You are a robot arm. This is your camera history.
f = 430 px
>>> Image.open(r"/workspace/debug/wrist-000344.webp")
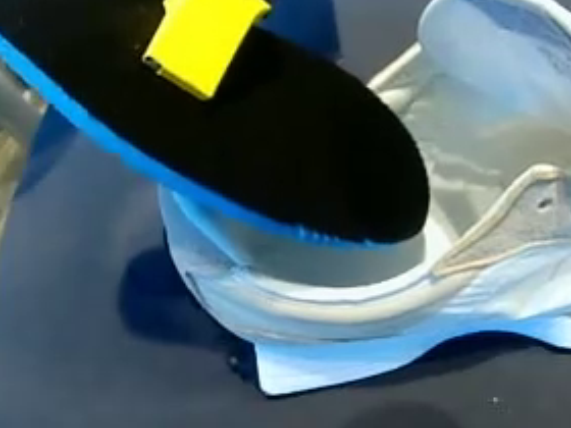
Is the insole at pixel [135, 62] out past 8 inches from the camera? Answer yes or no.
No.
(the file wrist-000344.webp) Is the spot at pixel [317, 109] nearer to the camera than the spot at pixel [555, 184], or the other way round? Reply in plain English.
The spot at pixel [555, 184].
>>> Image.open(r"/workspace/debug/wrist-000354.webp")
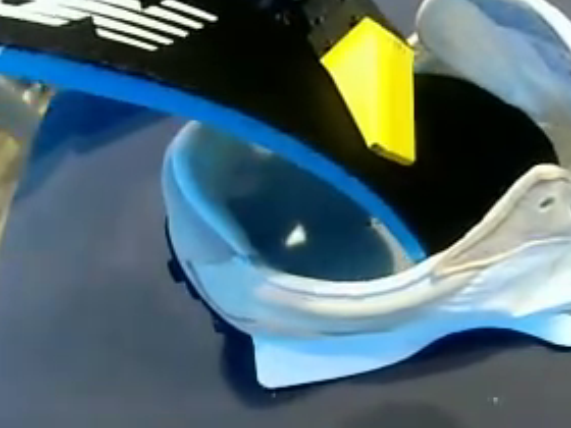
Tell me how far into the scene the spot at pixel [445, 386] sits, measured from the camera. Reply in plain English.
About 7.1 inches.
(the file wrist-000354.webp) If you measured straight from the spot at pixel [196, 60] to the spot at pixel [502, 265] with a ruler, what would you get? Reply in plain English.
The distance is about 4.0 inches.
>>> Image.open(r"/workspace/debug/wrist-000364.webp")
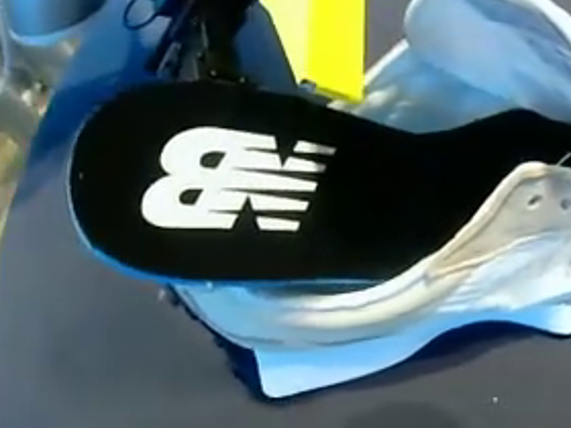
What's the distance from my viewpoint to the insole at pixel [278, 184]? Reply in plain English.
Looks like 4.2 inches.
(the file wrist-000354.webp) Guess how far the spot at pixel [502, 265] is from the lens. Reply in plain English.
I'd estimate 4.6 inches.
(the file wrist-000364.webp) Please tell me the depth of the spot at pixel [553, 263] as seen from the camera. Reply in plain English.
Somewhere near 5.0 inches.
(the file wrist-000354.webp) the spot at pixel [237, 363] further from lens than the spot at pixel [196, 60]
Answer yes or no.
Yes.
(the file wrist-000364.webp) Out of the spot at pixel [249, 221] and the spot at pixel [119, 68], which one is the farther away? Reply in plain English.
Looks like the spot at pixel [119, 68].
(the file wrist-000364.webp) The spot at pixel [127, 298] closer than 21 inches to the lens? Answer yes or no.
Yes.
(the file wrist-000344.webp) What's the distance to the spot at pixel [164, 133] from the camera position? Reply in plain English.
It's roughly 3.7 inches from the lens.
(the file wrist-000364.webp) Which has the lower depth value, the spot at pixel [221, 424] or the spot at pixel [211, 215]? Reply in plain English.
The spot at pixel [211, 215] is closest.
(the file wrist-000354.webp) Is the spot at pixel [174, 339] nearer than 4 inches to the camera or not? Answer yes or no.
No.
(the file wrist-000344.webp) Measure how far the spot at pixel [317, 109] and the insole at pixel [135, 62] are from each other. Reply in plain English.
I get 2.3 inches.
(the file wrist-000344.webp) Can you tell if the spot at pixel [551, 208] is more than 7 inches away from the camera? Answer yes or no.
No.
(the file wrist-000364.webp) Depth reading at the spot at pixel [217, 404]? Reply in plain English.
It's roughly 8.0 inches from the lens.
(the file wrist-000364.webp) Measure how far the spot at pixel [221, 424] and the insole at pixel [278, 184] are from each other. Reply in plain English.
~5.9 inches
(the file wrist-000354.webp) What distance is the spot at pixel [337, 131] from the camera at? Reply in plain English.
Roughly 4.3 inches from the viewpoint.
